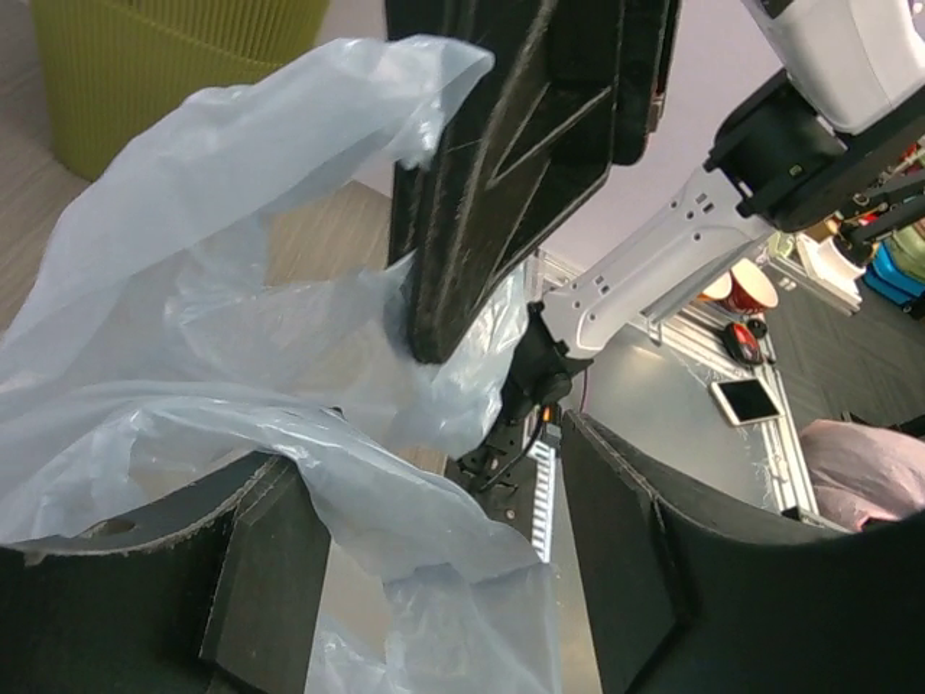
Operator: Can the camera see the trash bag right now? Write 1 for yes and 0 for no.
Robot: 1
